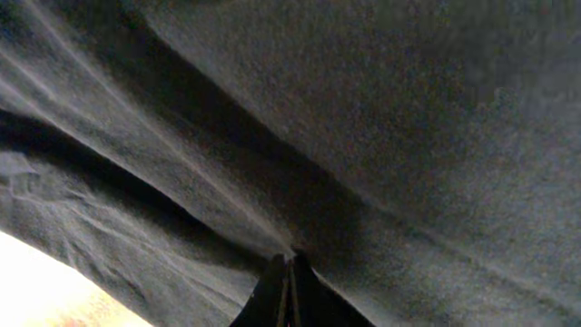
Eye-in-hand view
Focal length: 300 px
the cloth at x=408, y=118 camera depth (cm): 6.9
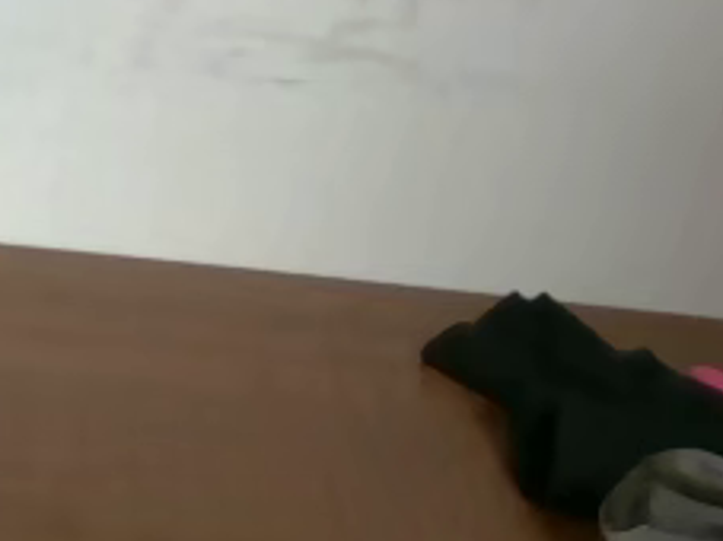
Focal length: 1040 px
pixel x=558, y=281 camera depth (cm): 67.8
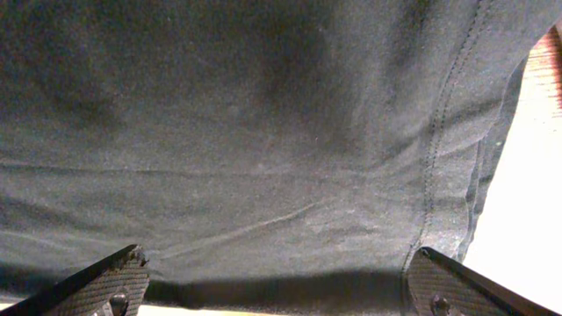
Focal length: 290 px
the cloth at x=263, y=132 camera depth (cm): 12.1
